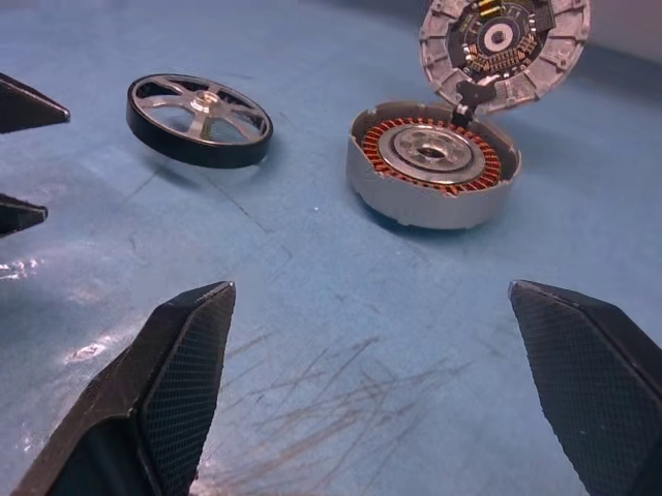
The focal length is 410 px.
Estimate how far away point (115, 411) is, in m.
0.059
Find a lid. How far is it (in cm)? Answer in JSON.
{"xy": [494, 56], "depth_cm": 26.8}
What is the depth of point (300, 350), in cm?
19.7
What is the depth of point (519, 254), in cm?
24.1
